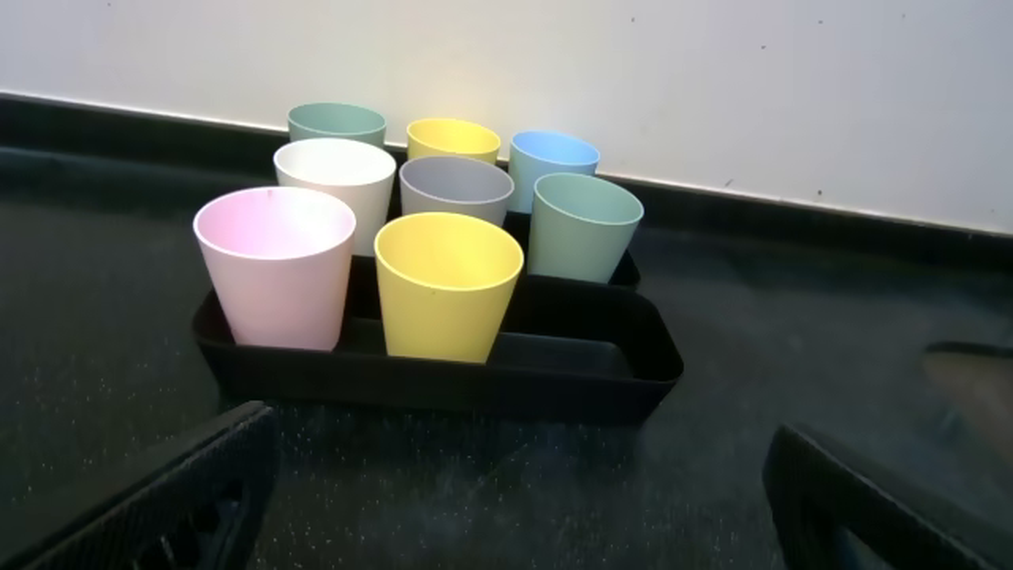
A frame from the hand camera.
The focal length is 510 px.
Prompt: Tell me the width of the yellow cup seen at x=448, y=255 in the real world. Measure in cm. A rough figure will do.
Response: 6

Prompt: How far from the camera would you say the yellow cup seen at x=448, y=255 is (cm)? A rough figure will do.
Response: 30

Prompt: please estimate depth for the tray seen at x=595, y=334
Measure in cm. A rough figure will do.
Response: 36

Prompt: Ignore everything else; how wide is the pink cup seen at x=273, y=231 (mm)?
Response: 67

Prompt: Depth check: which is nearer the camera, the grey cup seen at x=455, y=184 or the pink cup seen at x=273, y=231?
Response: pink cup

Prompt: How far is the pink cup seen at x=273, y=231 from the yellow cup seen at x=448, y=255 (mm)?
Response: 100

